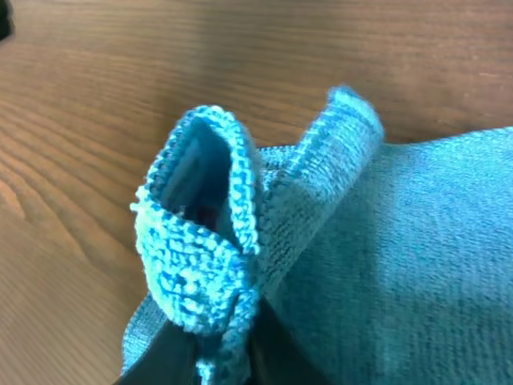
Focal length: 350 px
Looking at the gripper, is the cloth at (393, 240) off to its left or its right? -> right
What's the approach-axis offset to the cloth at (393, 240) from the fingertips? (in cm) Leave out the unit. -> 4.3
